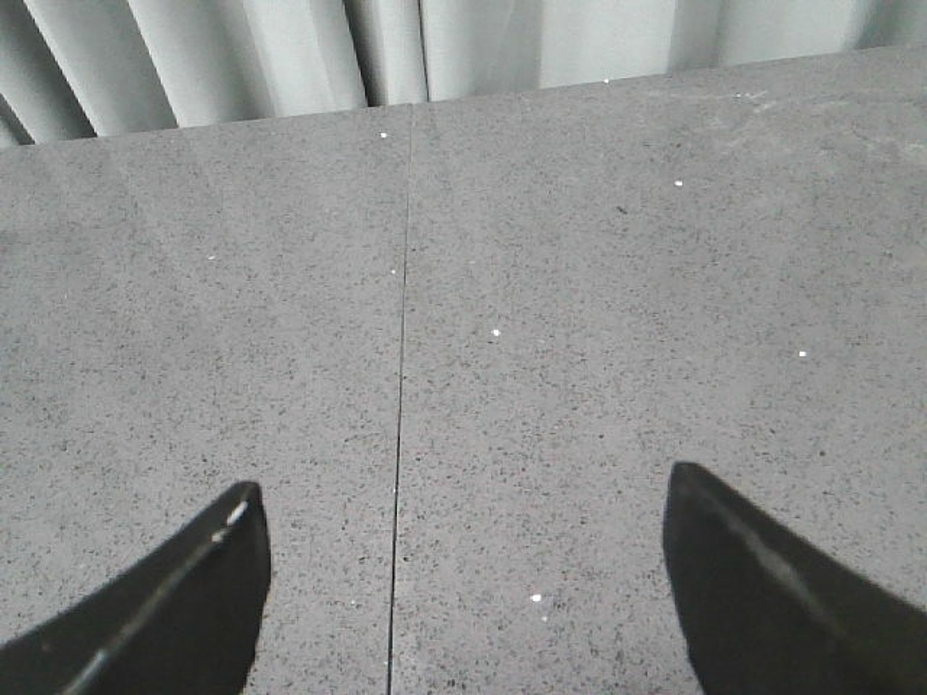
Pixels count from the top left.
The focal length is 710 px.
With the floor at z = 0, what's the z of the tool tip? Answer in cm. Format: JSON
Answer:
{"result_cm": 24.9}
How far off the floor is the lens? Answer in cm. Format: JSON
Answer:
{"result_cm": 35.7}
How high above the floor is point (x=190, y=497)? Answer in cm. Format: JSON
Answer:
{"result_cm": 0.0}
